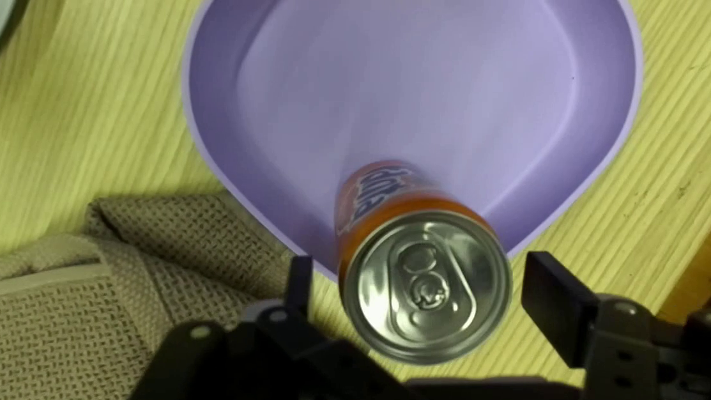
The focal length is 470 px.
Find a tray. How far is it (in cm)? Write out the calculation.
Pixel: (411, 77)
Edge pixels: (195, 139), (624, 139)
Size in the image = 624 - 195 = 429 px
Physical size ≈ 20.1 cm
Distance = focal length · physical size / size in the image = 470 · 20.1 / 429 = 22.0 cm
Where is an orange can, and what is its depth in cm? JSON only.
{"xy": [425, 269], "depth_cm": 15.7}
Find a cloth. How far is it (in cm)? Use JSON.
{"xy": [47, 344], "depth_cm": 24.6}
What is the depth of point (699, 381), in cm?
11.3
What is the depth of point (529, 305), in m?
0.162
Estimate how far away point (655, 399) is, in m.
0.085
